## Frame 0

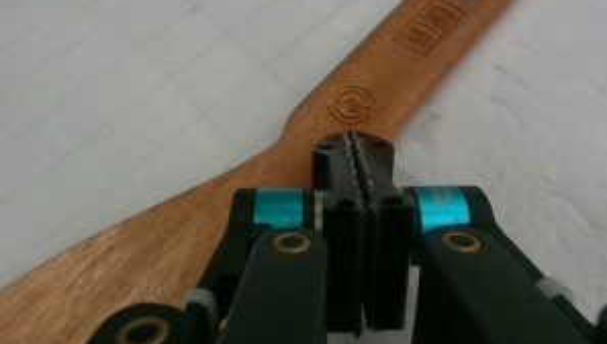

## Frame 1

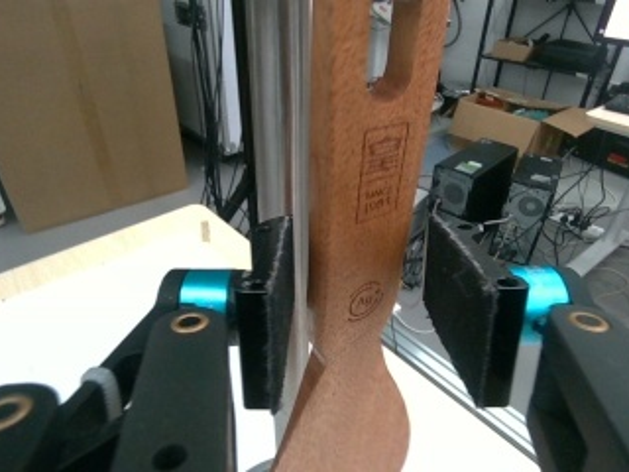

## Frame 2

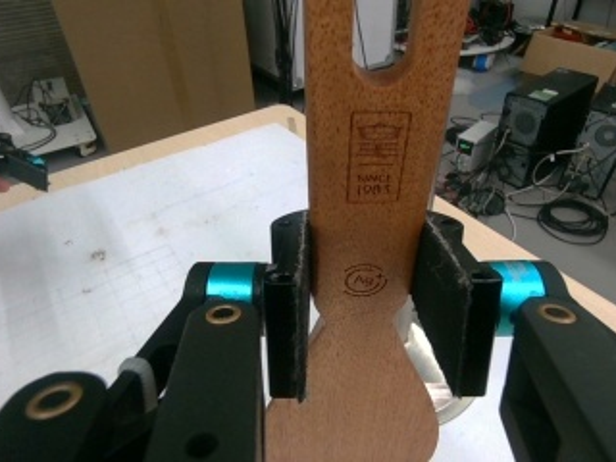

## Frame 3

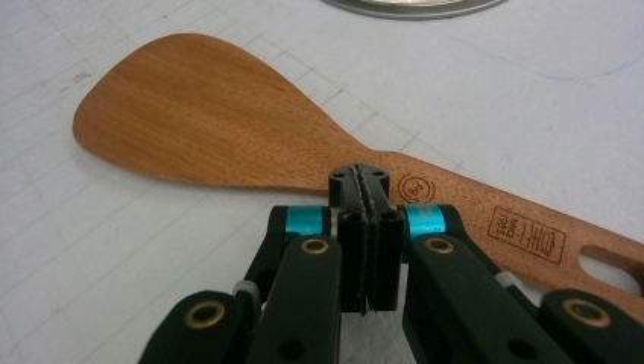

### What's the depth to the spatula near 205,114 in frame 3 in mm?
approximately 129 mm

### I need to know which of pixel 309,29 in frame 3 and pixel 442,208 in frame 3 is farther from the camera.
pixel 309,29 in frame 3

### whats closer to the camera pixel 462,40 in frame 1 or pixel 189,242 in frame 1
pixel 189,242 in frame 1

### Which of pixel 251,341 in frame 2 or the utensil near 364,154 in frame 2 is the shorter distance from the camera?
pixel 251,341 in frame 2

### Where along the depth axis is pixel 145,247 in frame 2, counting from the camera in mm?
approximately 494 mm

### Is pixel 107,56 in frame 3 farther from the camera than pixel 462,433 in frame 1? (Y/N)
N

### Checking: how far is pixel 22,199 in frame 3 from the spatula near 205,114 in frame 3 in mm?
approximately 80 mm

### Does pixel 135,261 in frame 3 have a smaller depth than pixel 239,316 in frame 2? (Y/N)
N

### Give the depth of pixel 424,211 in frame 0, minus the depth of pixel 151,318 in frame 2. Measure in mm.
-336 mm

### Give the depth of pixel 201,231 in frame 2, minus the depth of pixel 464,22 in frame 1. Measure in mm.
-2486 mm

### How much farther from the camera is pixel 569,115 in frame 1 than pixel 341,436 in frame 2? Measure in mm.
2139 mm

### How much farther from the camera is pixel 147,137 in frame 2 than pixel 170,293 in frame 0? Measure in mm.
1892 mm

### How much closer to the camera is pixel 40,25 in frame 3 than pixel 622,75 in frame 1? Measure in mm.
2058 mm

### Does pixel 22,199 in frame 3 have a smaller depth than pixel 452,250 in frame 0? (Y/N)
N

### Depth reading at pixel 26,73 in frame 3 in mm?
approximately 170 mm

